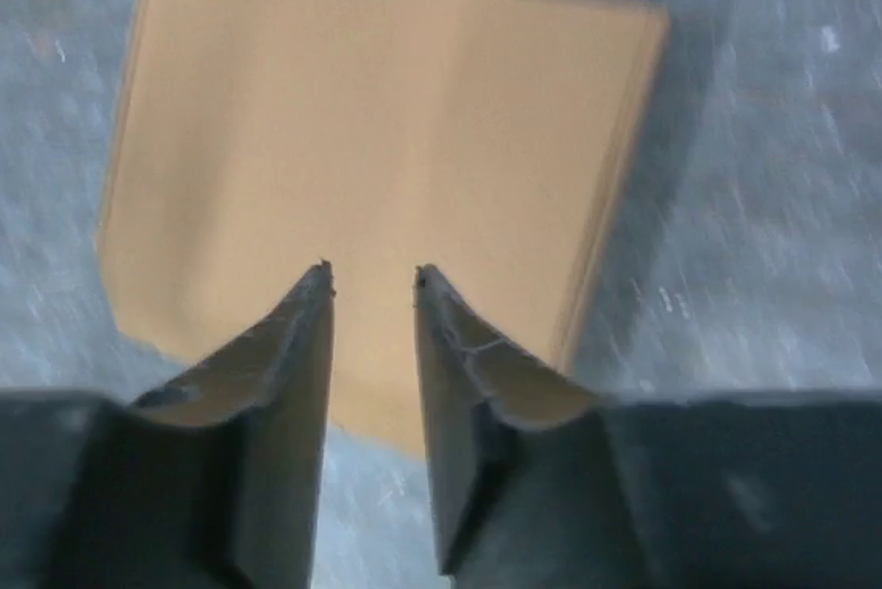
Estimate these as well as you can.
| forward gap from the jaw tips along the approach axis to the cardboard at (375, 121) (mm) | 129 |
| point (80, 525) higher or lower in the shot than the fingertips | lower |
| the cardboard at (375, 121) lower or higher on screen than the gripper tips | higher |
